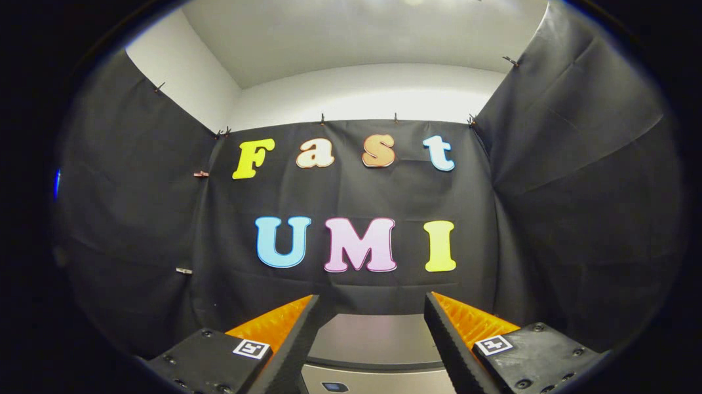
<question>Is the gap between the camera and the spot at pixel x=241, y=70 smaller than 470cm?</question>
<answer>yes</answer>
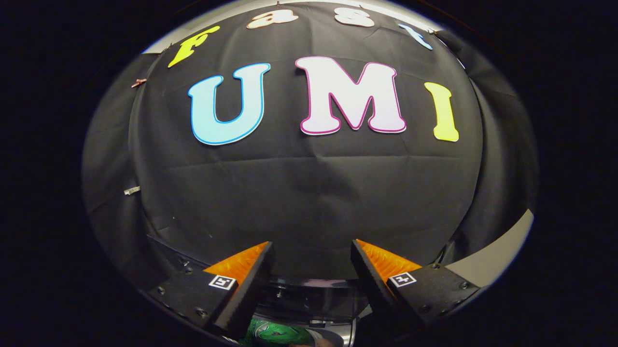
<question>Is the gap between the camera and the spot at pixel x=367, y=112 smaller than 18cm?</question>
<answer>no</answer>
